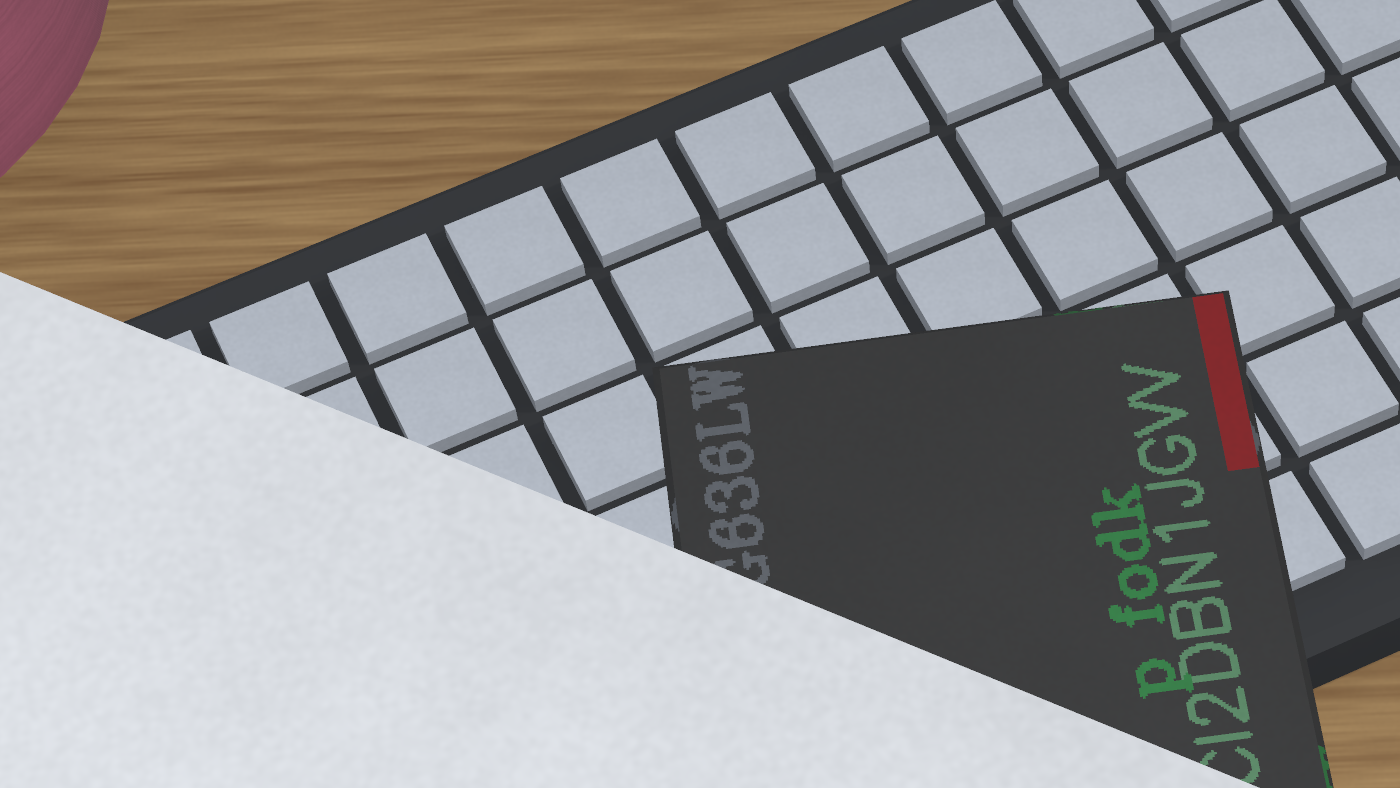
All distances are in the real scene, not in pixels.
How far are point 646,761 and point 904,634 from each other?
0.20 metres

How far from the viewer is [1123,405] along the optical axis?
0.47 metres

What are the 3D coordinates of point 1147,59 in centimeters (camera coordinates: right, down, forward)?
(6.8, -5.1, 65.9)

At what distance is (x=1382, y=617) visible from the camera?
1.999ft

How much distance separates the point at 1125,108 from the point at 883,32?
0.04 meters

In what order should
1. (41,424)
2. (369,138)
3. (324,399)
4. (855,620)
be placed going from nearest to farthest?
(41,424) → (855,620) → (324,399) → (369,138)

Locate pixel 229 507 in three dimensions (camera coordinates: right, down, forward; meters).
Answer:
(-0.029, 0.007, 0.270)

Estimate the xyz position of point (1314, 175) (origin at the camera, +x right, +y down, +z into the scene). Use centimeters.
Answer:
(9.1, -3.2, 64.5)

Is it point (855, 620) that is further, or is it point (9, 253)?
point (9, 253)

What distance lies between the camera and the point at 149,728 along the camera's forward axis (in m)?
0.26

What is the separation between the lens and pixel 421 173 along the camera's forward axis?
680 mm

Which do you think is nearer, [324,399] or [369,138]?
[324,399]

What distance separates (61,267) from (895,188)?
0.431 feet

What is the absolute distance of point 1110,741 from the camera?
0.26 meters

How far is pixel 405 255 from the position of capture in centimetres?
65.1

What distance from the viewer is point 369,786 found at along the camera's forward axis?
10.19 inches

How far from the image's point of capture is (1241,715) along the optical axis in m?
0.45

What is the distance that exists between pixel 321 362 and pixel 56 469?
36.9cm

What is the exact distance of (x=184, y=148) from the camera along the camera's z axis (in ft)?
2.25

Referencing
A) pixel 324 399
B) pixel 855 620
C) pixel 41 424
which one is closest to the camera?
pixel 41 424

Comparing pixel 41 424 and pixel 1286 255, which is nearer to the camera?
pixel 41 424

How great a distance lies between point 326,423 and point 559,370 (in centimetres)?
36.5

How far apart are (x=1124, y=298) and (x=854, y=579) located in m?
0.19
